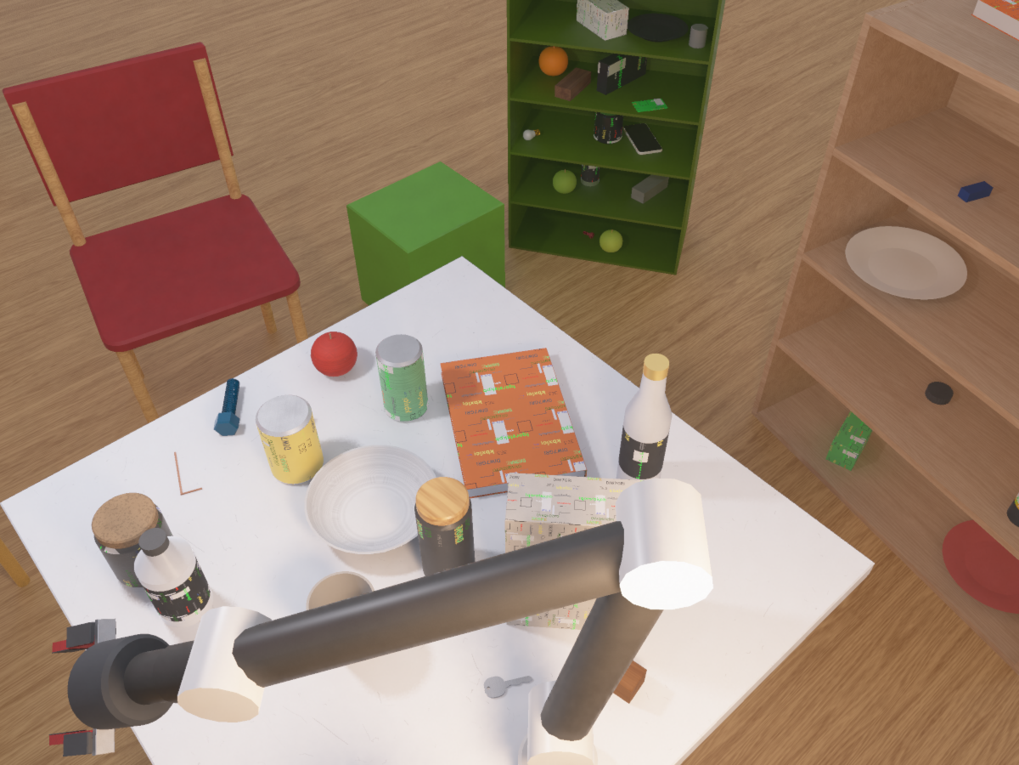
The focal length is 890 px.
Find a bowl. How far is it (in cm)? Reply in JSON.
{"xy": [367, 499], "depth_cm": 121.6}
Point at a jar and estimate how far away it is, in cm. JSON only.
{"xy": [444, 524], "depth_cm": 102.4}
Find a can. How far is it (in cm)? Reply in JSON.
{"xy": [289, 439], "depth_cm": 116.7}
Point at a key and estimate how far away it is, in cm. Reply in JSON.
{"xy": [502, 685], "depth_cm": 103.3}
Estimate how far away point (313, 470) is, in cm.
123.4
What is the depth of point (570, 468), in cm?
122.8
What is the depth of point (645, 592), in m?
0.63
